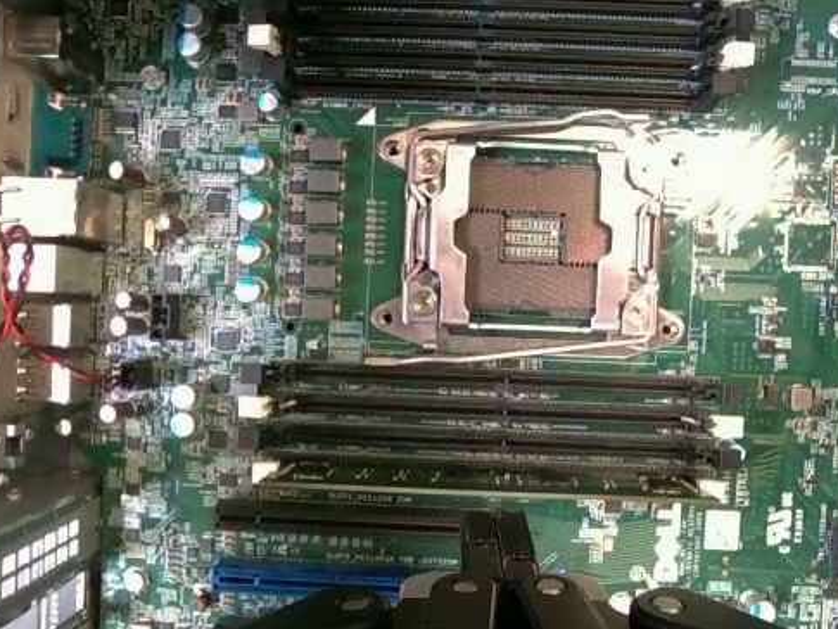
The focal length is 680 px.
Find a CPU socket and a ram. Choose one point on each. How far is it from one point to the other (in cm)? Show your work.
CPU socket: at (533, 242), depth: about 22.3 cm
Ram: at (481, 477), depth: about 22.4 cm
Difference in the image plane: about 7.9 cm
Depth difference = 22.4 - 22.3 = 0.1 cm
Distance = sqrt(difference in the image plane^2 + depth difference^2) = sqrt(7.9^2 + 0.1^2) = 7.9 cm
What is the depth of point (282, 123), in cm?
22.6
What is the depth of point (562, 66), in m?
0.220
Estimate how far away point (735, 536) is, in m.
0.225
